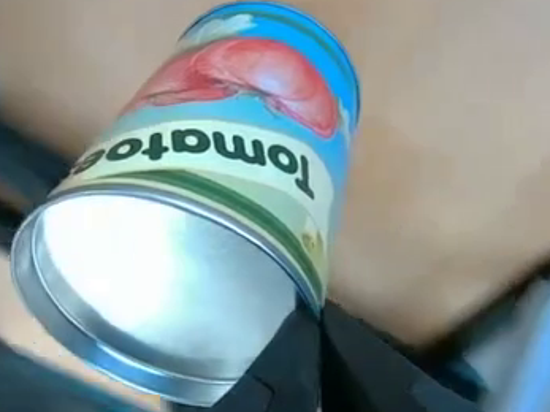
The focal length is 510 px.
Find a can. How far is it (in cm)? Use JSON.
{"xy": [171, 246], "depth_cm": 11.8}
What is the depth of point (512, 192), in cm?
25.8
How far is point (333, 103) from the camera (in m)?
0.137
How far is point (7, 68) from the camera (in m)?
0.250
